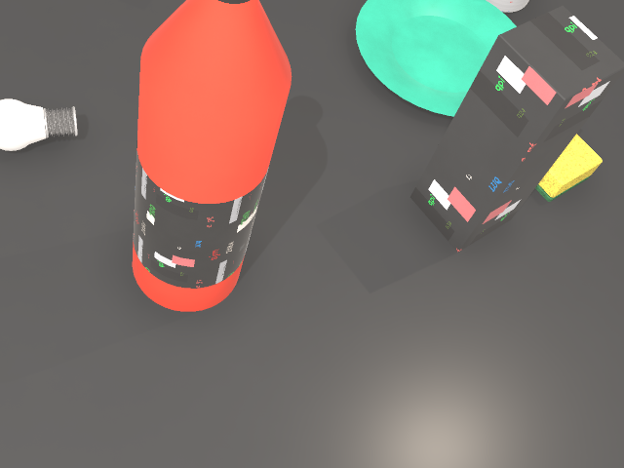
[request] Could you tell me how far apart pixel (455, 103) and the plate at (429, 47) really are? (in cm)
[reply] 8.3cm
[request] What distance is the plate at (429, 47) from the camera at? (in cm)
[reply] 85.3cm
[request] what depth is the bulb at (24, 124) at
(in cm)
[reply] 66.1cm
